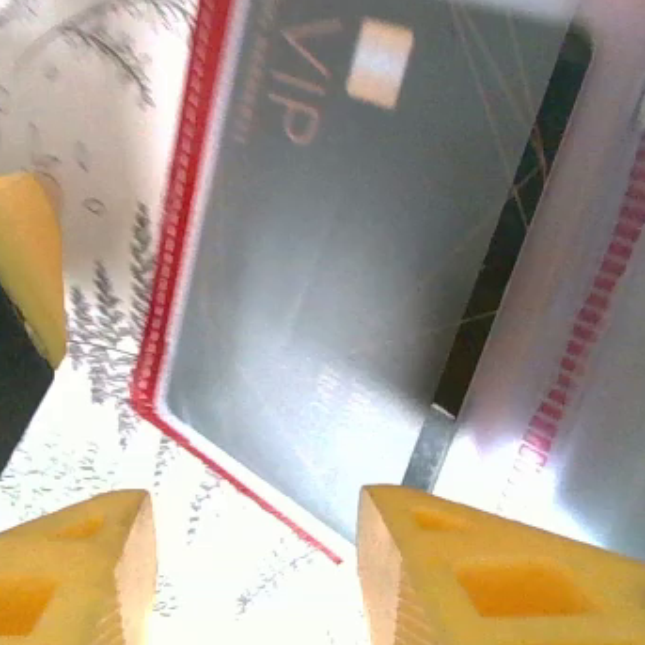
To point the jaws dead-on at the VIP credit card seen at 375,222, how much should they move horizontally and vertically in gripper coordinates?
Right: 20 mm / up: 23 mm.

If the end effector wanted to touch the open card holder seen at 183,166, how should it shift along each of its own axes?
Left: 14 mm / up: 22 mm / forward: 73 mm.

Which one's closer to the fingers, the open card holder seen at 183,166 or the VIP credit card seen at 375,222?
The VIP credit card.

